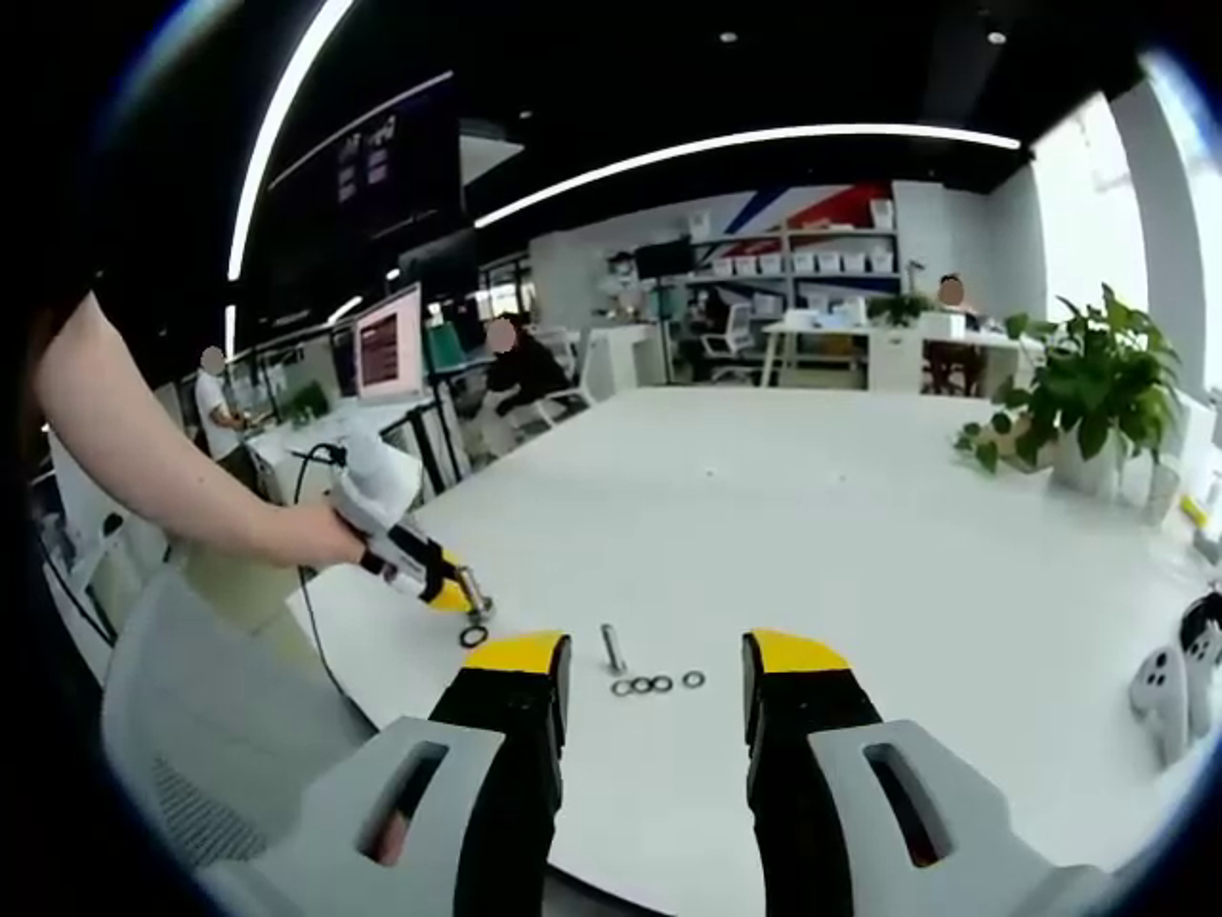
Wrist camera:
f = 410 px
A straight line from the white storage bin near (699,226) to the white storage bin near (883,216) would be 101.0 inches long.
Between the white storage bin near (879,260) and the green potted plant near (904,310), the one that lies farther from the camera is the white storage bin.
